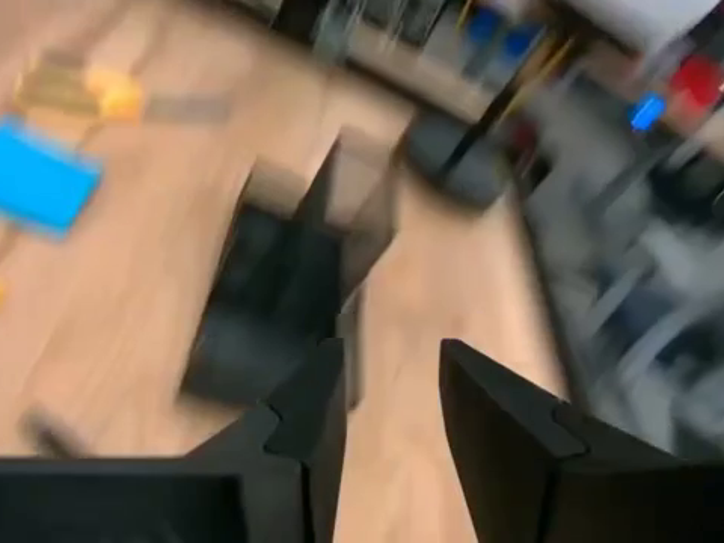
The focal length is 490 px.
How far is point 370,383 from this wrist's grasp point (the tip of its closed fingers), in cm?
27.8

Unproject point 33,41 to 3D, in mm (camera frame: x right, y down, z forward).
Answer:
(-296, -208, 423)

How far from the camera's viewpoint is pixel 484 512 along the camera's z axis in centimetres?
8.0

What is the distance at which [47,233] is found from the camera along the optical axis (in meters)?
0.320

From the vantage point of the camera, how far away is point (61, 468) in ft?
0.109

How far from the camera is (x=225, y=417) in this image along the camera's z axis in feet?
1.007

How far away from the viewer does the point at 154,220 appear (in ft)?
1.216

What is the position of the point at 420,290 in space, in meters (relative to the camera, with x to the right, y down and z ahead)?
(0.056, 0.018, 0.475)

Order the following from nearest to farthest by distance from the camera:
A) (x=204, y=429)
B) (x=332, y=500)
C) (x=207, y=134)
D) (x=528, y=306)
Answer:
(x=332, y=500), (x=204, y=429), (x=207, y=134), (x=528, y=306)

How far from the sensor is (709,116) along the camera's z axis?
252.2 cm

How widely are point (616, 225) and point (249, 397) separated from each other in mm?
3199

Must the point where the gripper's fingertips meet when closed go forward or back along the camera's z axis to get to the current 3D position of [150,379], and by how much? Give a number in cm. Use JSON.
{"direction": "forward", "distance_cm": 18.7}

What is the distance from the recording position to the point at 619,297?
152.4cm

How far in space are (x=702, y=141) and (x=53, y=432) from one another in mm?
3492

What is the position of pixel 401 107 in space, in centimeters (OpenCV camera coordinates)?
(5.6, -23.4, 69.6)

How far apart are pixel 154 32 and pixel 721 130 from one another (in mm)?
2879

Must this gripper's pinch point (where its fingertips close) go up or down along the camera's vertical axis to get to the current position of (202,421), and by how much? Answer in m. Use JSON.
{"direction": "down", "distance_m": 0.075}

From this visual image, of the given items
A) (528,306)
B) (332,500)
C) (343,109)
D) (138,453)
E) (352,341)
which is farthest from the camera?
(343,109)

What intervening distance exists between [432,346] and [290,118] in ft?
0.983

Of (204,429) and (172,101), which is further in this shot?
(172,101)

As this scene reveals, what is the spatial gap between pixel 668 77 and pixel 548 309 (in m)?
2.505

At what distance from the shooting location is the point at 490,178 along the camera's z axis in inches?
24.89

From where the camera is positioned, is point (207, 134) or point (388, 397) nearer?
point (388, 397)

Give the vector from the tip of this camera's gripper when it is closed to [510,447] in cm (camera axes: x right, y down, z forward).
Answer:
(1.5, 0.6, -4.0)

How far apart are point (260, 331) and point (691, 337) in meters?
1.490

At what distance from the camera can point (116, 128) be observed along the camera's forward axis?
40.9 centimetres
